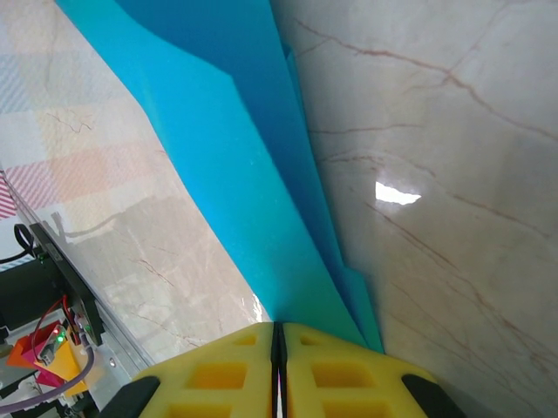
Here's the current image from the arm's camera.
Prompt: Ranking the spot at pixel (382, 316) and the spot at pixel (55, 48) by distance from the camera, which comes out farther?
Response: Of the spot at pixel (382, 316) and the spot at pixel (55, 48), the one with the larger depth is the spot at pixel (55, 48).

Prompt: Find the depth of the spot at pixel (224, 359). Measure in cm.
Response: The range from the camera to the spot at pixel (224, 359) is 6.9 centimetres.

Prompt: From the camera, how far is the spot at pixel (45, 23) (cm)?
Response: The camera sees the spot at pixel (45, 23) at a depth of 15.2 centimetres.

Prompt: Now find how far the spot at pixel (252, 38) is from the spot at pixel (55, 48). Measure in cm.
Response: The direct distance between the spot at pixel (55, 48) and the spot at pixel (252, 38) works out to 13.9 centimetres.

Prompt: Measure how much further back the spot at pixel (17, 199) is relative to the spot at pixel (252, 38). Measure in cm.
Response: From the camera, the spot at pixel (17, 199) is more distant than the spot at pixel (252, 38) by 46.0 centimetres.

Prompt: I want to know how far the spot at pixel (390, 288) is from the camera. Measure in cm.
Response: The camera sees the spot at pixel (390, 288) at a depth of 6.4 centimetres.

